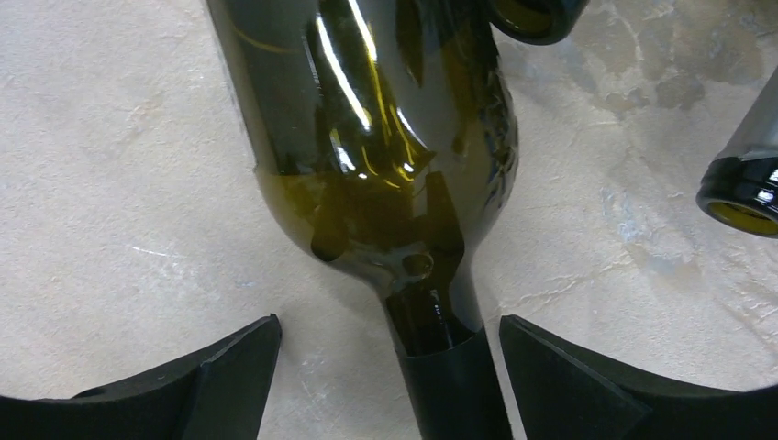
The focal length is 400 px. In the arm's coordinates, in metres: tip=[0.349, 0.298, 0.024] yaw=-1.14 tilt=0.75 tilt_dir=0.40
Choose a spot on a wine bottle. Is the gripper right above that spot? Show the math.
Wine bottle: at (371, 93)
Where the gripper would land: (389, 322)
Error right in the picture ≈ -0.006 m
Error up in the picture ≈ 0.064 m
Picture right, in the arm's axes = (cos(yaw), sin(yaw)) = (cos(-1.14), sin(-1.14)) = (0.418, -0.909)
Picture up, in the arm's axes = (-sin(yaw), cos(yaw)) = (0.909, 0.418)
Move = error right × picture right + error up × picture up = -0.006 × (0.418, -0.909) + 0.064 × (0.909, 0.418) = (0.056, 0.032) m
Goal = tip + move = (0.349, 0.298) + (0.056, 0.032) = (0.405, 0.330) m
Length of the move = √(0.056² + 0.032²) = 0.064 m
Lined up (within 0.02 m)? 0.064 ≥ 0.02, so no
